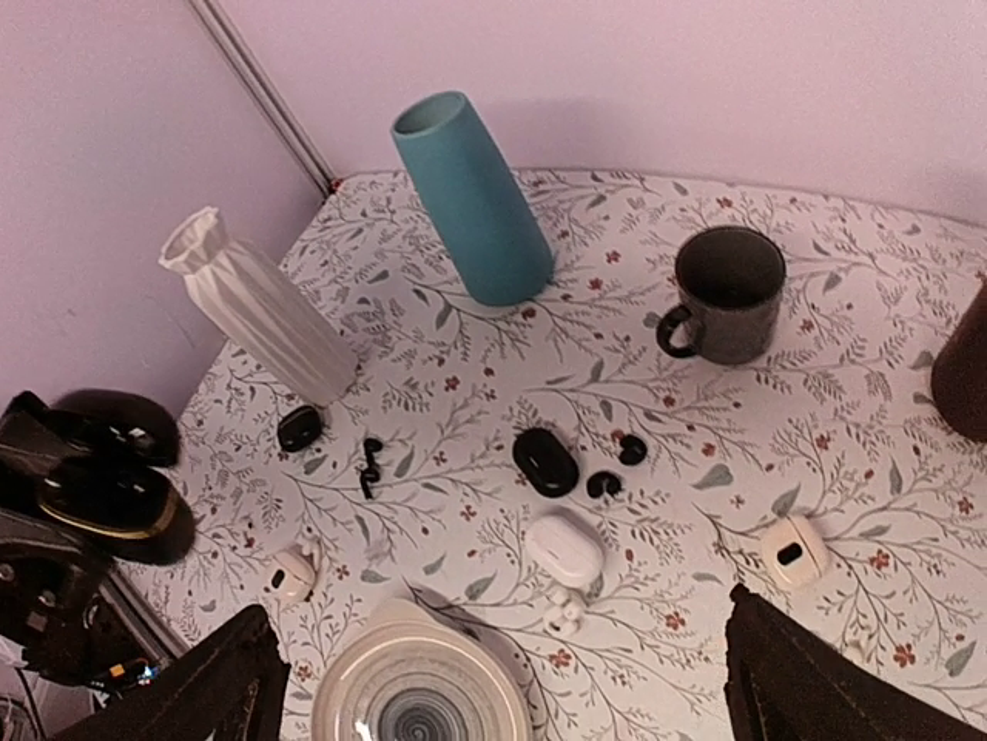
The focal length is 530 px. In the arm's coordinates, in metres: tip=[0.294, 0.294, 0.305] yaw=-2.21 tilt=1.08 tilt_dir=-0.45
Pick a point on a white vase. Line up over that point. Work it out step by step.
White vase: pixel (235, 284)
Where the gripper would land: (642, 663)
Gap right in the image: about -0.275 m
Gap up in the image: about 0.288 m
Image right, in the arm's axes = (cos(yaw), sin(yaw)) = (cos(-2.21), sin(-2.21)) = (-0.597, -0.803)
Image up, in the arm's axes = (-sin(yaw), cos(yaw)) = (0.803, -0.597)
Move = gap right * image right + gap up * image up = -0.275 * (-0.597, -0.803) + 0.288 * (0.803, -0.597) = (0.395, 0.049) m
New position = tip + move = (0.294, 0.294) + (0.395, 0.049) = (0.689, 0.343) m
Length of the move = sqrt(0.395^2 + 0.049^2) = 0.398 m
Lined up before the move (within 0.02 m)? 0.398 >= 0.02, so no
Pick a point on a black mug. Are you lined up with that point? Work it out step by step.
Black mug: pixel (728, 269)
Where the gripper would land: (642, 663)
Gap right in the image: about 0.126 m
Gap up in the image: about 0.294 m
Image right, in the arm's axes = (cos(yaw), sin(yaw)) = (cos(-2.21), sin(-2.21)) = (-0.597, -0.803)
Image up, in the arm's axes = (-sin(yaw), cos(yaw)) = (0.803, -0.597)
Move = gap right * image right + gap up * image up = 0.126 * (-0.597, -0.803) + 0.294 * (0.803, -0.597) = (0.161, -0.277) m
New position = tip + move = (0.294, 0.294) + (0.161, -0.277) = (0.455, 0.017) m
Length of the move = sqrt(0.161^2 + (-0.277)^2) = 0.320 m
Lined up (within 0.02 m)? 0.320 >= 0.02, so no
